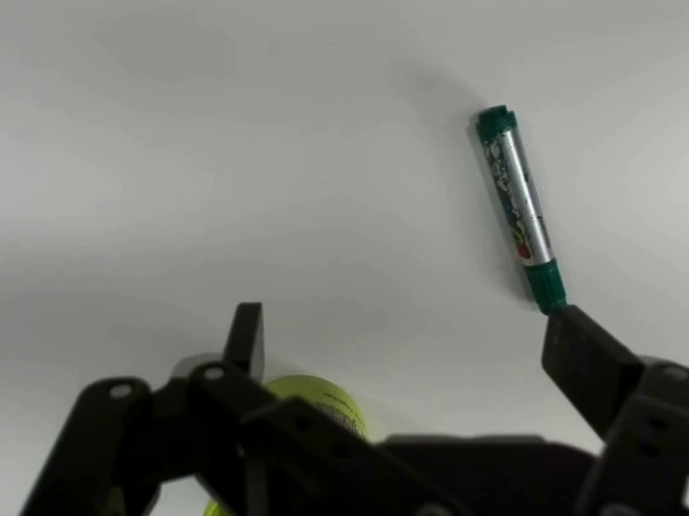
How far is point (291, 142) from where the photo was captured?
0.942 ft

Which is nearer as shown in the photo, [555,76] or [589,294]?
[555,76]

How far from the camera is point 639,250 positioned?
1.011 ft

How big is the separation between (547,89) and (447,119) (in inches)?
2.09

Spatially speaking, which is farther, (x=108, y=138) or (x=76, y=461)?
(x=108, y=138)

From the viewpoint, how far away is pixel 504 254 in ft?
1.005

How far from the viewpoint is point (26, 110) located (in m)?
0.279

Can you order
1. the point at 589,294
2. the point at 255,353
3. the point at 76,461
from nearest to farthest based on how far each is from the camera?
the point at 76,461
the point at 255,353
the point at 589,294

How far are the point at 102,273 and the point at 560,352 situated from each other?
9.92 inches

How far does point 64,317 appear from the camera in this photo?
308 millimetres

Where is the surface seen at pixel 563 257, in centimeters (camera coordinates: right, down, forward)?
(12.4, 0.0, 30.8)

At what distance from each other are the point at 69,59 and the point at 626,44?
0.291m

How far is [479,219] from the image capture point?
0.301 metres

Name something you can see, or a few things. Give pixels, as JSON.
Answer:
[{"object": "yellow mug", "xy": [312, 390]}]

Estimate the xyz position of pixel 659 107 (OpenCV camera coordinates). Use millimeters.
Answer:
(164, -79, 289)

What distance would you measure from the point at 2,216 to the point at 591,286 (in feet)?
1.121

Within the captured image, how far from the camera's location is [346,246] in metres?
0.303

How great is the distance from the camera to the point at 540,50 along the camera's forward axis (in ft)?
0.919
